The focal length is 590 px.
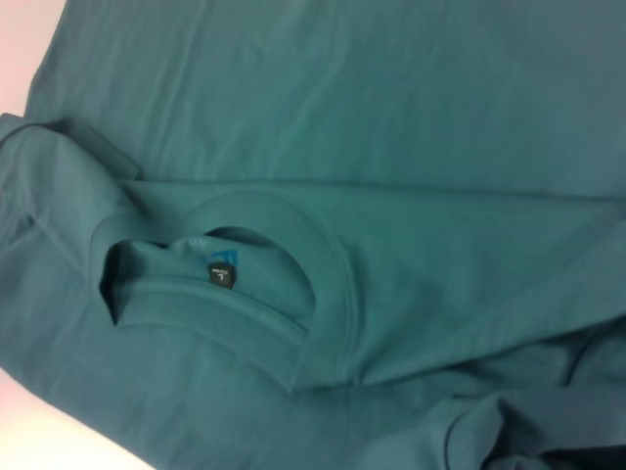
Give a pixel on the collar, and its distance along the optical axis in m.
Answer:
(245, 294), 0.349 m

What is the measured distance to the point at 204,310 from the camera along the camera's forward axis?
36.1 centimetres

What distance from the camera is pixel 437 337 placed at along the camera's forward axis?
0.279 m

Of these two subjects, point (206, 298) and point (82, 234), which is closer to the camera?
point (206, 298)

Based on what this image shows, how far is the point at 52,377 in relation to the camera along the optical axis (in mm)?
417

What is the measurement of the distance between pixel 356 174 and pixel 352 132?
0.026 meters

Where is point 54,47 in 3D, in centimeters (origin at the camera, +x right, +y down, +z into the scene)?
(-23.6, -17.0, 53.5)

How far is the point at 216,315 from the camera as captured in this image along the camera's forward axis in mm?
355

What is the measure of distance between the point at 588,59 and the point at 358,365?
0.601 ft

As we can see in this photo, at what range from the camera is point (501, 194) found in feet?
0.924

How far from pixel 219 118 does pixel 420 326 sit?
0.202 metres

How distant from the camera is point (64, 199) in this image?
460 millimetres

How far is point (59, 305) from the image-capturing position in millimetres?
433

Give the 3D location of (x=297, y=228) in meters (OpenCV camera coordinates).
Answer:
(-0.012, -0.005, 0.341)

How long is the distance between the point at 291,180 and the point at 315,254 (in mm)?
51

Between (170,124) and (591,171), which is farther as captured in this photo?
(170,124)

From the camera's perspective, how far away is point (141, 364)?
37.6 centimetres

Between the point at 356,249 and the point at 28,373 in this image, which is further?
the point at 28,373
